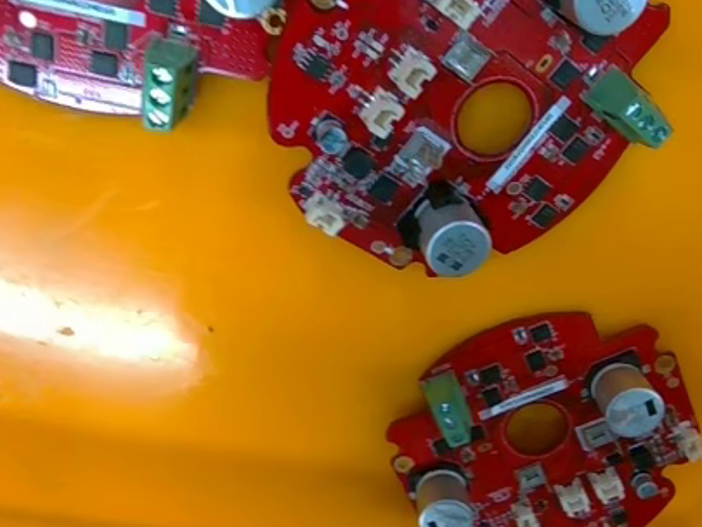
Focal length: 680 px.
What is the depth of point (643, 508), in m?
0.217
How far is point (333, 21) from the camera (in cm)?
14.2
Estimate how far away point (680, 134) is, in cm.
17.3
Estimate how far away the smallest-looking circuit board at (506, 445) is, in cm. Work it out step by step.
True size: about 9.2 cm
Endpoints: (394, 468), (691, 409)
Size in the image = sqrt((691 - 394)^2 + (468 - 409)^2) = 303 px
Distance = focal length * true size / size in the image = 680 * 9.2 / 303 = 20.6 cm
